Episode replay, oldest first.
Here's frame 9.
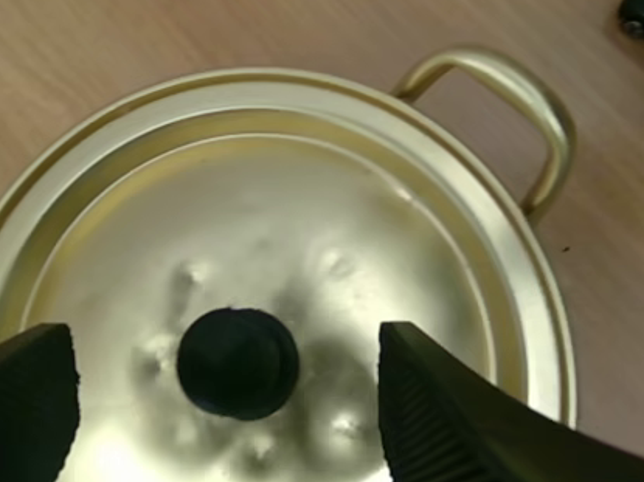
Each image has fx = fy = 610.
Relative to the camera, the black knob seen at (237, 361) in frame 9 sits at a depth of 0.141 m.
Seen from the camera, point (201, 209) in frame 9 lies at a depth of 0.179 m.
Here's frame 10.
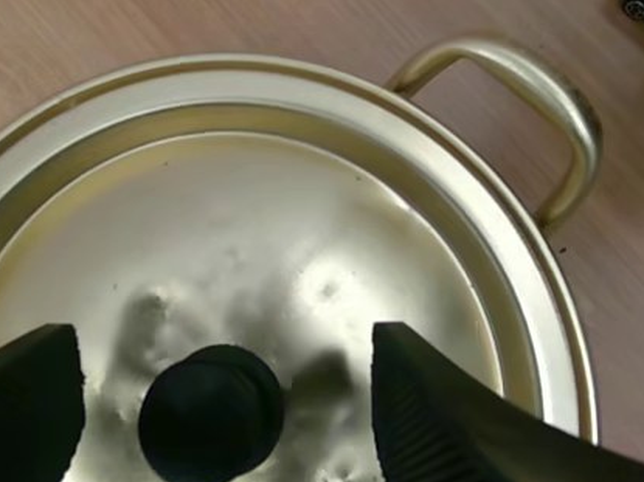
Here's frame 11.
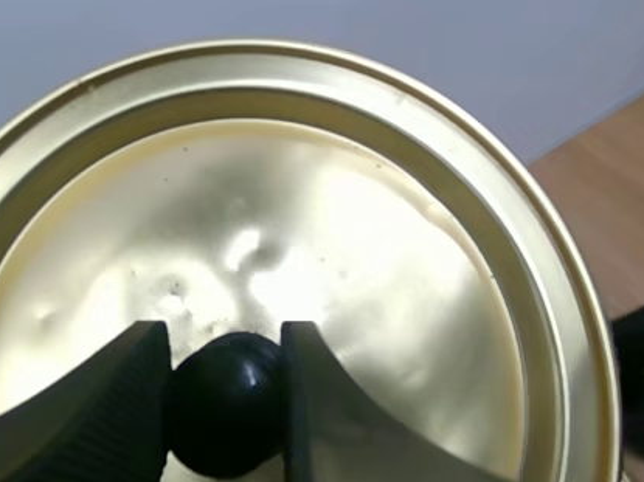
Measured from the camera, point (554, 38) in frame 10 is 0.238 m away.
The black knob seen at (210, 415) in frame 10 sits 0.119 m from the camera.
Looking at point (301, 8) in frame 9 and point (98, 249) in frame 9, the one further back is point (301, 8) in frame 9.
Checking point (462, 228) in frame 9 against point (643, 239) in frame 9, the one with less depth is point (462, 228) in frame 9.
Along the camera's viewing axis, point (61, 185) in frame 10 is 0.153 m out.
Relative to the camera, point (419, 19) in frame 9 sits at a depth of 0.265 m.
